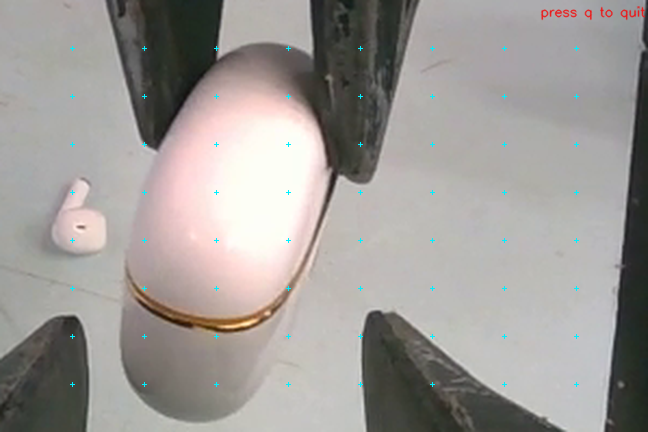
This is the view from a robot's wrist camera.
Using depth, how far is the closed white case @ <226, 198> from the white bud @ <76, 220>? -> 20.4 cm
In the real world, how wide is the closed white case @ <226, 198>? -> 2.4 cm
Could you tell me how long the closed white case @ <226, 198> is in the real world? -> 5.4 cm
